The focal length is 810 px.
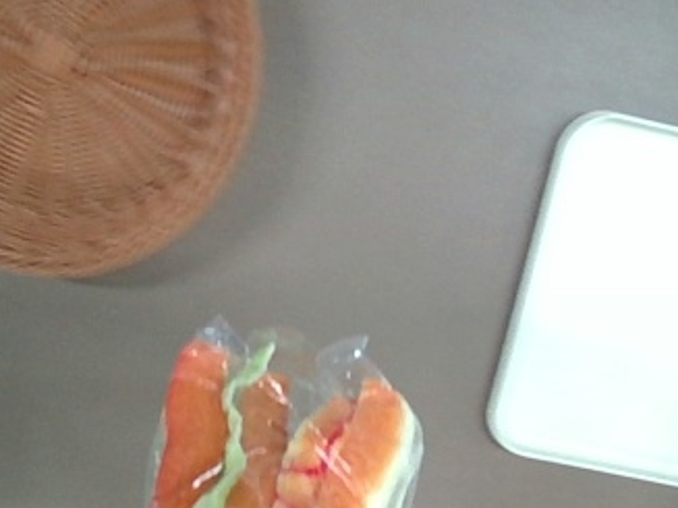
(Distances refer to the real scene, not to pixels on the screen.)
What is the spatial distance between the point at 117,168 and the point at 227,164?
0.094m

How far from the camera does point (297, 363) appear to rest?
18.4 centimetres

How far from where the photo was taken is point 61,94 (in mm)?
581

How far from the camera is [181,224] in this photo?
0.549 meters

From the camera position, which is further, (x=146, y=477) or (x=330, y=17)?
(x=146, y=477)

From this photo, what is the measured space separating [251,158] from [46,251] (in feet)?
0.519

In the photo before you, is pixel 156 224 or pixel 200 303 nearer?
pixel 156 224

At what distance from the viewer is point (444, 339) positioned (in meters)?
0.610

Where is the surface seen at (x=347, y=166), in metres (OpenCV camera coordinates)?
(0.006, -0.062, 0.595)

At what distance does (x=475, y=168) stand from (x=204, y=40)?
0.691 ft

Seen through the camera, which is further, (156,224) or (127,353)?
(127,353)

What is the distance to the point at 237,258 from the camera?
0.606 m

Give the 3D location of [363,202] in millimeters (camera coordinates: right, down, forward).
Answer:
(18, -37, 598)

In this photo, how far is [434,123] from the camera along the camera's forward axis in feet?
1.935

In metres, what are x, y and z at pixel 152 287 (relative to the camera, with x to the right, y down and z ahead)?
(-0.141, 0.026, 0.610)

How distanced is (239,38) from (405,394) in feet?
0.934

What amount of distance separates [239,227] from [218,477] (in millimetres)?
462

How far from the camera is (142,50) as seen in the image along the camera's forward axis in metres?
0.574

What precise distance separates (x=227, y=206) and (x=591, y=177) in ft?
0.875

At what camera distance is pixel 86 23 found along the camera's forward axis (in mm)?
573

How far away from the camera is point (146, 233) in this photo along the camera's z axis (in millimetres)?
557
